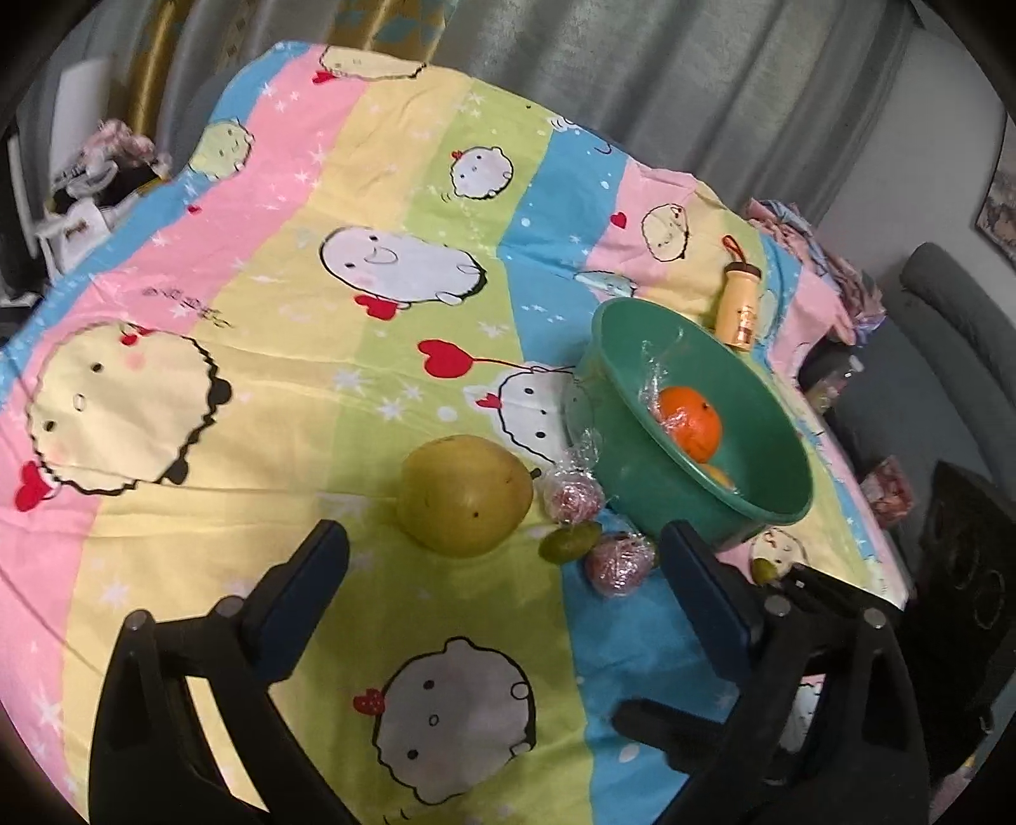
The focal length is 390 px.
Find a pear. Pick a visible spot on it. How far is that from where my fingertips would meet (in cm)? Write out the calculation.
Where the fingertips would meet: pixel (509, 516), depth ≈ 13.1 cm
Pear: pixel (467, 495), depth ≈ 14.9 cm
Forward = object depth − fingertip depth = 14.9 − 13.1 = 1.8 cm
Right of the fingertips ≈ -1.6 cm
Down from the fingertips ≈ -0.3 cm
Distance = √(forward² + right² + down²) = √(1.8² + (-1.6)² + (-0.3)²) = 2.4 cm
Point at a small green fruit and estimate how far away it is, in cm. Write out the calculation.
Pixel: (569, 543)
Edges: (538, 554), (603, 531)
Size in pixels = √((603 − 538)² + (554 − 531)²) = 69 px
Physical size ≈ 3.5 cm
Depth = focal length × physical size / size in pixels = 390 × 3.5 / 69 = 19.8 cm
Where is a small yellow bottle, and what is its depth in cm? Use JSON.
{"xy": [738, 302], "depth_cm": 50.7}
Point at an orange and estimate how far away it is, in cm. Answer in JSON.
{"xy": [689, 422], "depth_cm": 26.0}
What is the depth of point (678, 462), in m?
0.170
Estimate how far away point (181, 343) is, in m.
0.177
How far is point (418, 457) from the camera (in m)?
0.156
